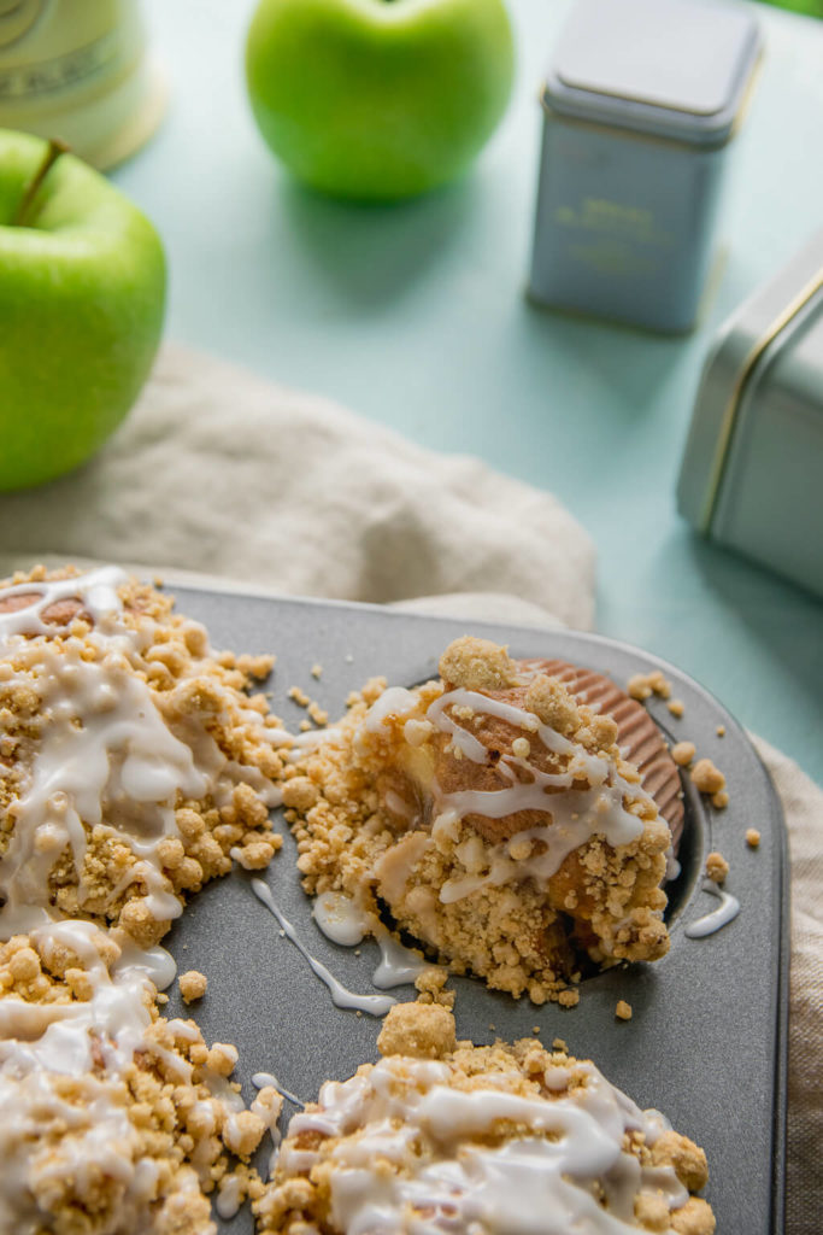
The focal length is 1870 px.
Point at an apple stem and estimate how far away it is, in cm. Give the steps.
Location: (39, 181)
Endpoints: (13, 226), (59, 139)
Span in the image = √((59 − 13)² + (226 − 139)²) = 98 px
Actual span ≈ 2.3 cm
Distance = focal length × actual span ÷ span in the image = 1870 × 2.3 ÷ 98 = 43.9 cm
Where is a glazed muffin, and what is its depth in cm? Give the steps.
Location: (487, 825)
Endpoints: (324, 736), (665, 929)
Span in the image = √((665 − 324)² + (929 − 736)²) = 392 px
Actual span ≈ 7.2 cm
Distance = focal length × actual span ÷ span in the image = 1870 × 7.2 ÷ 392 = 34.3 cm
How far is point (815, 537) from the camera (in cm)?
43.3
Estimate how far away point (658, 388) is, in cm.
50.0
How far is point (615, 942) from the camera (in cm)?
34.4
